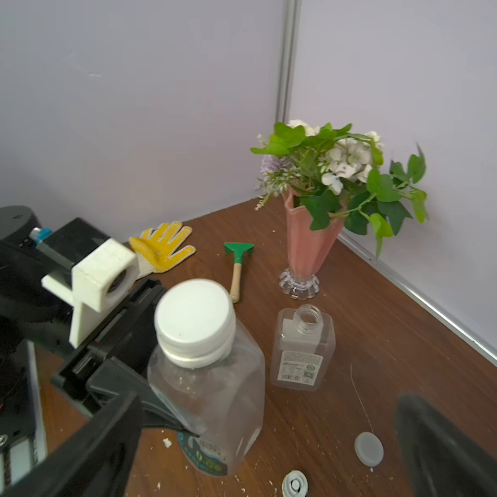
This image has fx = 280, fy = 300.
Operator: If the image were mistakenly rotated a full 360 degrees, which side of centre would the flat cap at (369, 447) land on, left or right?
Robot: right
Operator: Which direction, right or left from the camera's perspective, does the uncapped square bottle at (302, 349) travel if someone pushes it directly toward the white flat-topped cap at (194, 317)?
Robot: left
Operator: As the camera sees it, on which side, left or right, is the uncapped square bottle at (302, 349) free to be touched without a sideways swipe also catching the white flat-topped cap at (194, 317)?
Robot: right
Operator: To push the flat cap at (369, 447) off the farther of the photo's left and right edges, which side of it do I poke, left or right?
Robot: right
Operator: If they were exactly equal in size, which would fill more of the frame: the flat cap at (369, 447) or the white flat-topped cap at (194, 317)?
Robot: the white flat-topped cap
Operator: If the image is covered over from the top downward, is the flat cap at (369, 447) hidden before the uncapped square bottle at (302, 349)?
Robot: no
